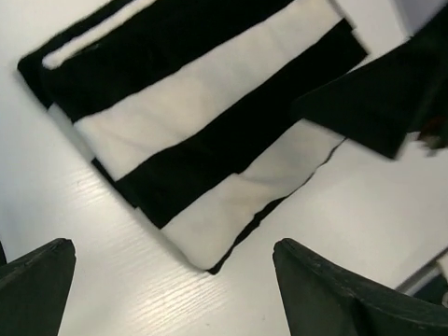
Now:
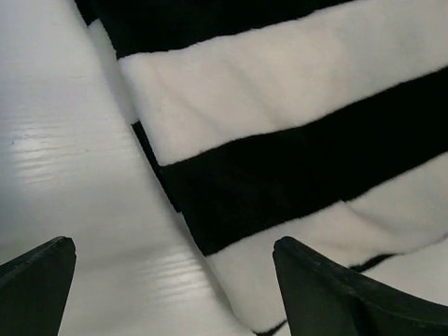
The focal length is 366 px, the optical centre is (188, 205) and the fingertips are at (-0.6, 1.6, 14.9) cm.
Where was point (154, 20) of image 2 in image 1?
[88, 95]
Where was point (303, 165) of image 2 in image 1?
[203, 158]
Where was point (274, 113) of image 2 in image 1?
[176, 131]
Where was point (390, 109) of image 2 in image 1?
[244, 112]
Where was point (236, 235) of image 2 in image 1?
[176, 210]
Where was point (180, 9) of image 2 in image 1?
[102, 86]
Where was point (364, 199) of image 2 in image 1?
[249, 169]
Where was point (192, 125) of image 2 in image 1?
[129, 150]
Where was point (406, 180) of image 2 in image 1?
[271, 151]
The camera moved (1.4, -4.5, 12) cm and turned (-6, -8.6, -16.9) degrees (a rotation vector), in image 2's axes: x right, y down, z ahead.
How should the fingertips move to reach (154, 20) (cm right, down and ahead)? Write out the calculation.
Match in image 1: (88, 95)
Lens distortion: small
Without the rotation = (88, 95) rotated by (6, 8.6, 16.9) degrees = (184, 38)
Shift in x = 184 - 154 = 30 px
Pixels from centre = 184 - 188 = -4 px
Depth = (focal length * move right - pixels from centre * move ahead) / shift = (366 * 1.4 - (-4) * 12) / 30 = (512.4 - (-48)) / 30 = 560.4 / 30 = 18.7 cm
Right of the camera ≈ -1.8 cm
Down from the camera ≈ -9.6 cm
Offset = (right, down, depth) - fingertips = (-1.8, -9.6, 18.7) - (-0.6, 1.6, 14.9) = (-1.2, -11.2, 3.8) cm
Between the fingers? no
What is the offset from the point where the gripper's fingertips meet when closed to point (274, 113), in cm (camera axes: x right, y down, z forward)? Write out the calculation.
Match in image 1: (176, 131)
Lens distortion: small
Without the rotation = (176, 131) rotated by (6, 8.6, 16.9) degrees = (260, 97)
Shift in y = 97 - 113 = -16 px
Pixels from centre = 97 - 205 = -108 px
Depth = (focal length * move down - pixels from centre * move ahead) / shift = (366 * (-4.5) - (-108) * 12) / (-16) = (-1647 - (-1296)) / (-16) = -351 / (-16) = 21.9 cm
Right of the camera = (x - centre x) * depth / focal length = (274 - 188) * 21.9 / 366 = 5.1 cm
Down from the camera = (y - centre y) * depth / focal length = (113 - 205) * 21.9 / 366 = -5.5 cm
Offset = (right, down, depth) - fingertips = (5.1, -5.5, 21.9) - (-0.6, 1.6, 14.9) = (5.7, -7.1, 7.0) cm
Between the fingers? no
